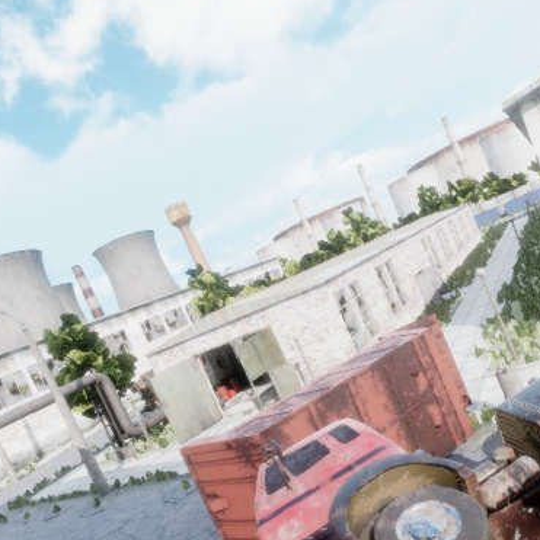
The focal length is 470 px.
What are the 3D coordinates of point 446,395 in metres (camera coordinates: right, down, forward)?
(4.65, 3.34, 11.77)

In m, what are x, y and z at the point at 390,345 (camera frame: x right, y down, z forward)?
(3.18, 2.04, 11.88)

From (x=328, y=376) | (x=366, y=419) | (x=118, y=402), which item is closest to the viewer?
(x=366, y=419)

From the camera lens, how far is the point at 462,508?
4.93 m

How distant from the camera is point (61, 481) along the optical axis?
93.7 feet

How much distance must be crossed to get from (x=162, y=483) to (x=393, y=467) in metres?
16.2

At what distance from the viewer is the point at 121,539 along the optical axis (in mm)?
15436

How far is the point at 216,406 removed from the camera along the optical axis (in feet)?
84.6

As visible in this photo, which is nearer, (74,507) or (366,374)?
(366,374)

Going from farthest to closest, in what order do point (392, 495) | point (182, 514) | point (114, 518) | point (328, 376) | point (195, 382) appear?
1. point (195, 382)
2. point (114, 518)
3. point (182, 514)
4. point (328, 376)
5. point (392, 495)

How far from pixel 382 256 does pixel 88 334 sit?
18878mm

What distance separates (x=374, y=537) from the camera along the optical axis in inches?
197

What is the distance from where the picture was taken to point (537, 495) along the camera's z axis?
561 centimetres

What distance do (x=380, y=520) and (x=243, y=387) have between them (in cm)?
2726

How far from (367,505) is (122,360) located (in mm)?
26033

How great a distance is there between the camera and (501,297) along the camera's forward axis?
24111mm

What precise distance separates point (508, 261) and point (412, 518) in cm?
3522

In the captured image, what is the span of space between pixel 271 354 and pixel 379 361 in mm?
11851

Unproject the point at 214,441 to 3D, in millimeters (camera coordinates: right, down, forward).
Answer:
(-1232, 3937, 10298)

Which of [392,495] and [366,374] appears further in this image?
[366,374]

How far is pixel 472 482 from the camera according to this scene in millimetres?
5326

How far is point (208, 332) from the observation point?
987 inches
